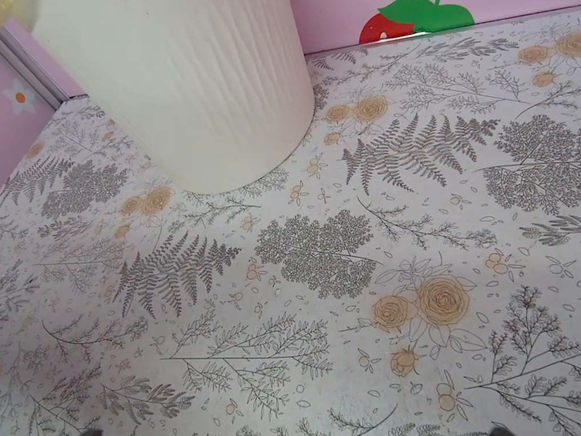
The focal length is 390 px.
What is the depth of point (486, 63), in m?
0.43
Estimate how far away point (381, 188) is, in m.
0.39
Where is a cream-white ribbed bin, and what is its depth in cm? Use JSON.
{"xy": [165, 21], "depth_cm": 30.2}
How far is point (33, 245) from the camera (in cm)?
54.7
